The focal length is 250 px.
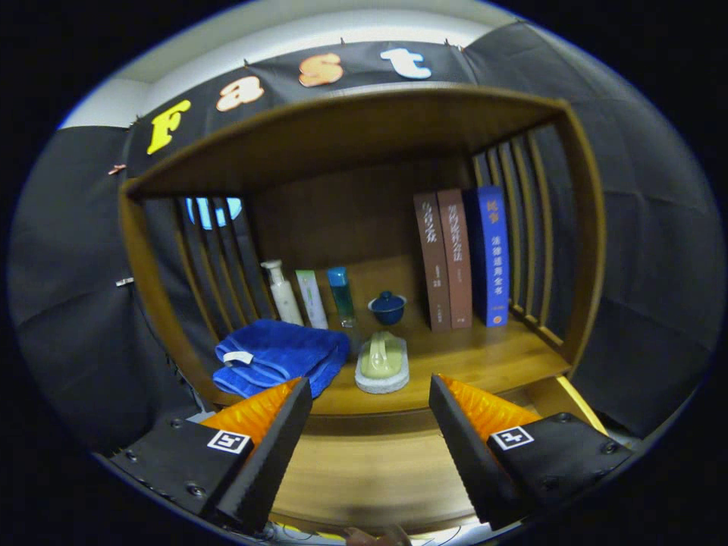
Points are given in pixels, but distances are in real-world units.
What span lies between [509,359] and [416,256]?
320mm

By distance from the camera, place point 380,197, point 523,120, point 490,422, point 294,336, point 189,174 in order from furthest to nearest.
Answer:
1. point 380,197
2. point 294,336
3. point 189,174
4. point 523,120
5. point 490,422

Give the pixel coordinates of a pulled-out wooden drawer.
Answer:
(365, 470)

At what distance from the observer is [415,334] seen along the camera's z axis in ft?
1.37

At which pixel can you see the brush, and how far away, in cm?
[381, 362], 29.2 cm

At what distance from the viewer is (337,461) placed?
0.827 feet

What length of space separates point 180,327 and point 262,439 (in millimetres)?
302

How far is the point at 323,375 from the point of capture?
1.044 feet

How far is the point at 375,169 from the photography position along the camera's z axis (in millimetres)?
495

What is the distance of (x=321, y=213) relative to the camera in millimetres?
532

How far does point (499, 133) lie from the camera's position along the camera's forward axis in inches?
11.02

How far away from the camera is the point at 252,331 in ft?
1.23

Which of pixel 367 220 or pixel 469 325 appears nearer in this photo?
pixel 469 325

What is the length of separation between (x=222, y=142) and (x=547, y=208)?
0.41 meters

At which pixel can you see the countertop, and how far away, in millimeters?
(486, 356), 309 millimeters

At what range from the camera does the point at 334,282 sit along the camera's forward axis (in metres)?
0.48

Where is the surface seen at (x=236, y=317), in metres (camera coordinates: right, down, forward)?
(-0.248, 0.096, 0.428)

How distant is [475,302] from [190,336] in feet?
4.07

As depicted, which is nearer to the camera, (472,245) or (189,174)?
(189,174)

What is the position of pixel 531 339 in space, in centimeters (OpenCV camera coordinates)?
(26.4, 11.7, 31.2)
